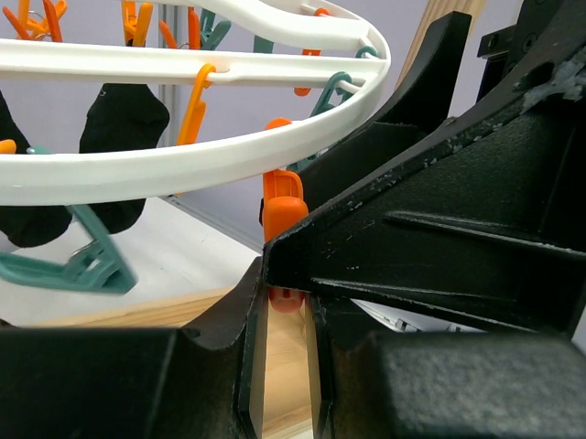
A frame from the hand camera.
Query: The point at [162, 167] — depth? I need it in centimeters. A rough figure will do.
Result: The depth is 11 centimeters.
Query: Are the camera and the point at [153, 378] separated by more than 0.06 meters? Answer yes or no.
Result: no
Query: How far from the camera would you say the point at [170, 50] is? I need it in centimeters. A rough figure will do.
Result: I'd say 16 centimeters.
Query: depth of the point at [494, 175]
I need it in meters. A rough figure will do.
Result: The camera is 0.09 meters from the point at [494, 175].
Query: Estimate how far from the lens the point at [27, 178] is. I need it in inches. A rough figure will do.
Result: Around 4 inches.
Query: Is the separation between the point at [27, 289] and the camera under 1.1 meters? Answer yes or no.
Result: yes
